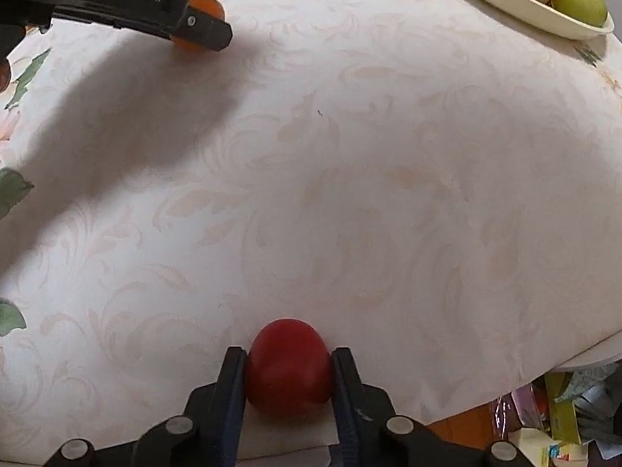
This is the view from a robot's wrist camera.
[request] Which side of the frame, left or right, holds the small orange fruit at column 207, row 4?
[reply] Left.
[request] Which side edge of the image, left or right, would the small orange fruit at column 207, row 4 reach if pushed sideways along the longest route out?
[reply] Right.
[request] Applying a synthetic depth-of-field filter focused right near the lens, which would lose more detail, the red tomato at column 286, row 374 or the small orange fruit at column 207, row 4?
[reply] The small orange fruit.
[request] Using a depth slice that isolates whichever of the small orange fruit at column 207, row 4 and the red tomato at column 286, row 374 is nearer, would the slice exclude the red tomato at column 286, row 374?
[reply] No.
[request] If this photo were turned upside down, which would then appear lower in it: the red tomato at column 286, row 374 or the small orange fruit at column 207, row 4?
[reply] The small orange fruit.
